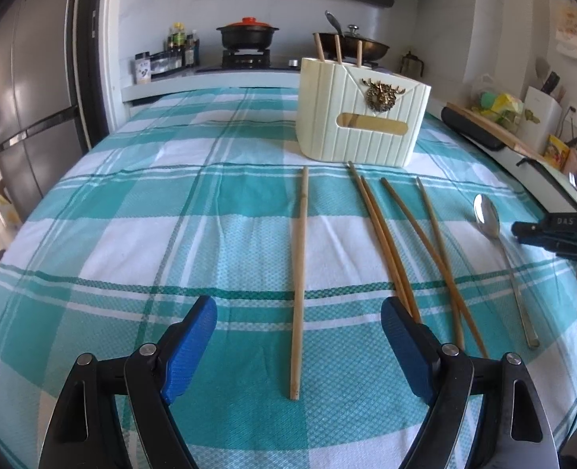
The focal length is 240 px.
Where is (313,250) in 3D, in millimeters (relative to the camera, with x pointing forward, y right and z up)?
(183, 19, -12)

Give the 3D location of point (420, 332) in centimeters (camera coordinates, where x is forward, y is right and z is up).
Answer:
(7.7, 4.9, -3.7)

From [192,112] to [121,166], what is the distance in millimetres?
242

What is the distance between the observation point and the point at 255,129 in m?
0.365

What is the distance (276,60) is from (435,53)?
2.599 feet

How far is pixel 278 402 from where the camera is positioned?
0.338ft

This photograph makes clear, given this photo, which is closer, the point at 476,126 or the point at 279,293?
the point at 279,293

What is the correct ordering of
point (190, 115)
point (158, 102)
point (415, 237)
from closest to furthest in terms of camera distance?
point (415, 237)
point (190, 115)
point (158, 102)

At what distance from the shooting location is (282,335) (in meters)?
0.133

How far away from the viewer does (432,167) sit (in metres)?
0.323

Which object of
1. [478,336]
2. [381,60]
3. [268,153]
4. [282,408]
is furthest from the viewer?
[381,60]

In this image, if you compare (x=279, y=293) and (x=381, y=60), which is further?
(x=381, y=60)

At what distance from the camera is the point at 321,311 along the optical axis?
0.146 metres

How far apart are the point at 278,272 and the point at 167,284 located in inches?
3.10

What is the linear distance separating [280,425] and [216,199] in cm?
19.3

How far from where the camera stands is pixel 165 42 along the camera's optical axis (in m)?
0.752

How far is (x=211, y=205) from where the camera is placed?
0.711ft

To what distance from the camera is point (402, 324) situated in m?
0.086

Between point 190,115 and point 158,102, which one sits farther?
point 158,102

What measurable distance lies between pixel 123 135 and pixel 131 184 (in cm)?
22.9

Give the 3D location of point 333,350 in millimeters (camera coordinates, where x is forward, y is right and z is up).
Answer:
(126, 25, -66)

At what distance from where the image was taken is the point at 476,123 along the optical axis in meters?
0.446

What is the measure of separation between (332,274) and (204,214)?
12.1cm
